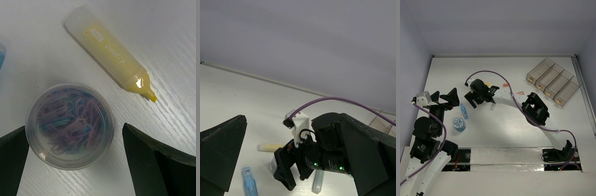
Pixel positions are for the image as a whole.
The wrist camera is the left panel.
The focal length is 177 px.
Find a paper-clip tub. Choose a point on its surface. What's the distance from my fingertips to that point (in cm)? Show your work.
Where the fingertips would meet: at (76, 128), depth ≈ 14.9 cm
Paper-clip tub: at (69, 125), depth ≈ 12.9 cm
Forward = object depth − fingertip depth = 12.9 − 14.9 = -2.0 cm
Right of the fingertips ≈ -0.4 cm
Down from the fingertips ≈ -0.5 cm
Total distance = √(forward² + right² + down²) = √((-2.0)² + (-0.4)² + (-0.5)²) = 2.1 cm
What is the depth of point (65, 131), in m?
0.129
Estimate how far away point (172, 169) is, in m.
0.067
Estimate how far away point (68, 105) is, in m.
0.127
